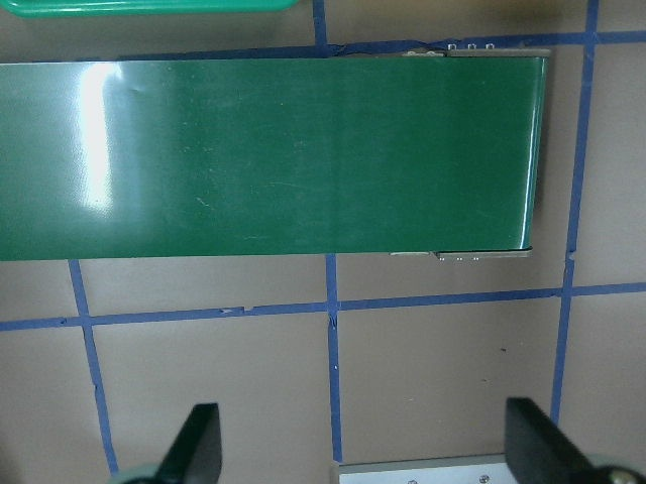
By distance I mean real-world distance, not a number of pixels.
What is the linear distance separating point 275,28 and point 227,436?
16.20 inches

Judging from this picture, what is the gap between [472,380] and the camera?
19.66 inches

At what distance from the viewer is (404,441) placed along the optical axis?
1.697 feet

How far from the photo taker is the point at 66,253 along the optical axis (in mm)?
372

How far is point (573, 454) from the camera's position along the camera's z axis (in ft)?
0.365

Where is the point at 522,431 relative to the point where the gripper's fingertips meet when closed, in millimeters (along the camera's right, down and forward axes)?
(44, -4, -28)

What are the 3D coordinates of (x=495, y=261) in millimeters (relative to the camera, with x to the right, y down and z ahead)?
(168, 19, 463)

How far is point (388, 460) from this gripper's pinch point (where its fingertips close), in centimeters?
41.2

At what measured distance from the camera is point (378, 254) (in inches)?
17.99

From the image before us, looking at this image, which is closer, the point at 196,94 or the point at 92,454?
the point at 196,94

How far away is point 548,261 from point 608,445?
241 millimetres

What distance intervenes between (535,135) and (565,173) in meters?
0.100

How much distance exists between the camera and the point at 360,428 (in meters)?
0.510

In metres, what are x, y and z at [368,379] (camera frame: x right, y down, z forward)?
(0.046, 0.145, 0.495)

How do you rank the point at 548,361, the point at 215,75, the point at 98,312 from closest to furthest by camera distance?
the point at 215,75, the point at 98,312, the point at 548,361

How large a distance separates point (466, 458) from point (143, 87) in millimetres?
493

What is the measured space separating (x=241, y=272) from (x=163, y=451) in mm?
226

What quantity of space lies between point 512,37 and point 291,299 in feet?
1.027

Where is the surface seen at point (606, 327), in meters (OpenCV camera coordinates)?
(0.293, 0.089, 0.487)

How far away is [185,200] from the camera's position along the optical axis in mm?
367

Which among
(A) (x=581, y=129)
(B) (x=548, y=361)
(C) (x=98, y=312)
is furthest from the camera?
(B) (x=548, y=361)

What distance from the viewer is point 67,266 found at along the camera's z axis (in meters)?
0.450

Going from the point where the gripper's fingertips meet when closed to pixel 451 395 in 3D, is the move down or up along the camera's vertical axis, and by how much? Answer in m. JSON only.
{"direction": "down", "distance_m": 0.107}

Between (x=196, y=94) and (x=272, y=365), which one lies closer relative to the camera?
(x=196, y=94)

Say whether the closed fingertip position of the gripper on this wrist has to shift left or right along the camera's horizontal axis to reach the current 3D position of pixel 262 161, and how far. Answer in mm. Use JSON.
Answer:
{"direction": "left", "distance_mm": 60}

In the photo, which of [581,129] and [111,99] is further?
[581,129]

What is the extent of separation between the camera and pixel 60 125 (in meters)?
0.350
